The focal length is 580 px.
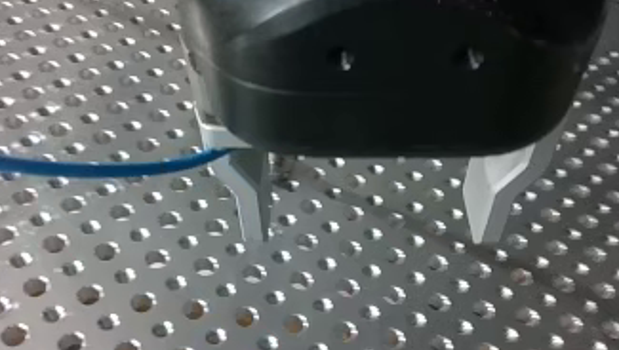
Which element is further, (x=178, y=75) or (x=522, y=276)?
(x=178, y=75)

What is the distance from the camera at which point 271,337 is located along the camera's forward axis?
0.225 meters

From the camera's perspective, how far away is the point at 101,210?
24.9cm

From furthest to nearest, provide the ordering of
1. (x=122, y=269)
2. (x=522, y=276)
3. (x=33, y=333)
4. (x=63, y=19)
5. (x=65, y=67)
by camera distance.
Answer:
1. (x=63, y=19)
2. (x=65, y=67)
3. (x=522, y=276)
4. (x=122, y=269)
5. (x=33, y=333)

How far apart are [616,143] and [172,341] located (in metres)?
0.266

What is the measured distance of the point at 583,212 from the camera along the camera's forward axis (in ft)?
0.958

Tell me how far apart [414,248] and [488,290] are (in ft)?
0.121

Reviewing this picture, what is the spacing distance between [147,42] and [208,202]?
11.3cm

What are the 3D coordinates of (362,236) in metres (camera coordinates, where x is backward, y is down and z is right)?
(-0.261, 0.028, 0.024)

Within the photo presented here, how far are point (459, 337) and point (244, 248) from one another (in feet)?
0.320

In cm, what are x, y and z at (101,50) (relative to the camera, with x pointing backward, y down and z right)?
(-31.5, -6.6, -11.1)

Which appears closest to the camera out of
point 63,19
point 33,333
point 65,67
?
point 33,333

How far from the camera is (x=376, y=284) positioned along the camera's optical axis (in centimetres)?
24.6

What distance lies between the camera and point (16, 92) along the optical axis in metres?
0.283

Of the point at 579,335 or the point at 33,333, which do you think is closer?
the point at 33,333

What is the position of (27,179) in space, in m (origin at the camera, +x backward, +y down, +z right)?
(-0.252, 0.002, -0.121)

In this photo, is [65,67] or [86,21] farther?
[86,21]

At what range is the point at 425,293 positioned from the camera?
247 mm

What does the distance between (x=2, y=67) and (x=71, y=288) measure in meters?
0.132

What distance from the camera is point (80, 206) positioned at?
0.824 ft

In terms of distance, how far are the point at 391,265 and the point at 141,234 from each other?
0.355ft

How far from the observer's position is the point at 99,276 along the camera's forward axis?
9.04 inches

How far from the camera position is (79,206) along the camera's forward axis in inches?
9.91
